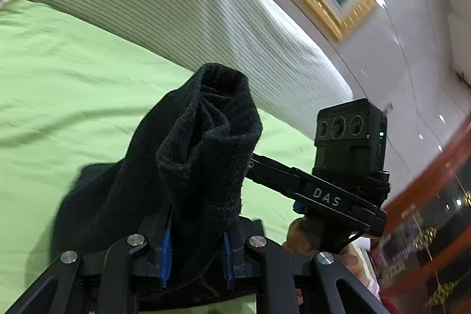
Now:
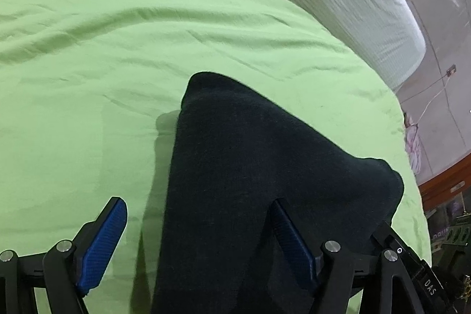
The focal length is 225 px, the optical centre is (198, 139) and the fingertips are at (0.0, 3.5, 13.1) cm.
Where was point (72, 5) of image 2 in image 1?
[41, 103]
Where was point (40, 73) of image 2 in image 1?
[24, 158]
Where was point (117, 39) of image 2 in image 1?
[70, 135]
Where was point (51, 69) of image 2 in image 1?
[30, 156]
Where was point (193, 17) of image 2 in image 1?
[123, 113]
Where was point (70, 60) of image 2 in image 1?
[42, 150]
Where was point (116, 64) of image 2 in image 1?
[70, 154]
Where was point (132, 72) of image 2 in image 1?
[80, 160]
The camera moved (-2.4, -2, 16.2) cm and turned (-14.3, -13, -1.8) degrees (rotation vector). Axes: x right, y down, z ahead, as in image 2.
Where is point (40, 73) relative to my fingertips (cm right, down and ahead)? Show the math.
In image 1: (24, 158)
Lens distortion: too large to triangulate
Estimated depth ~ 14.0 cm
Right of the camera ~ -12.5 cm
Down from the camera ~ -5.2 cm
Offset = (right, down, depth) - fingertips = (-12.5, -5.2, 14.0) - (0.0, 3.5, 13.1) = (-12.5, -8.7, 0.9) cm
Between the fingers? no
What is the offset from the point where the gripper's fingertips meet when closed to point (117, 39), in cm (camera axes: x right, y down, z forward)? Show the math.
In image 1: (70, 135)
Lens distortion: too large to triangulate
Estimated depth ~ 17.5 cm
Right of the camera ~ -7.2 cm
Down from the camera ~ -8.8 cm
Offset = (right, down, depth) - fingertips = (-7.2, -8.8, 17.5) - (0.0, 3.5, 13.1) = (-7.2, -12.3, 4.4) cm
Between the fingers? no
